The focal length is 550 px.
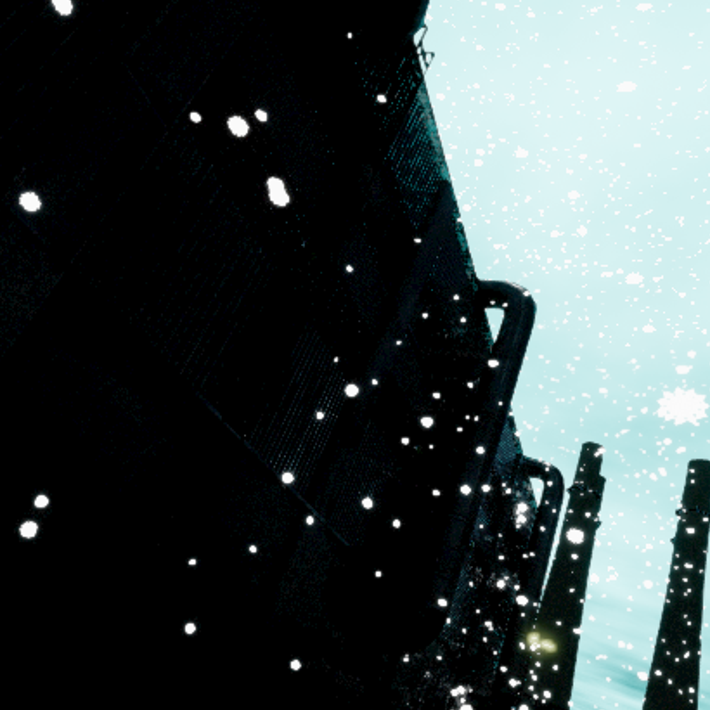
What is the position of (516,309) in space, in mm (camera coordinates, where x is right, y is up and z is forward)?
(5117, 1440, 19320)

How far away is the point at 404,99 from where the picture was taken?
1327 cm

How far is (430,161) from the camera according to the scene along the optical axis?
1560 centimetres

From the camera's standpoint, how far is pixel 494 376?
1801 cm

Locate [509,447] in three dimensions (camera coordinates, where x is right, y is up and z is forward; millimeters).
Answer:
(6915, -4340, 26612)

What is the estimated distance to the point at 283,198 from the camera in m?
3.46

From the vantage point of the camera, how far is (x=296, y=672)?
11.7 meters

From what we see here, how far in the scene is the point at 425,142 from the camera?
598 inches

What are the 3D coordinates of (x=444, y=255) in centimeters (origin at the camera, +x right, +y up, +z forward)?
(246, 287, 1710)

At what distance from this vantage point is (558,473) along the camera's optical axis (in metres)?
29.7

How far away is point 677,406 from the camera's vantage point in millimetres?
2213

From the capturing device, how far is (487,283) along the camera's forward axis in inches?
807
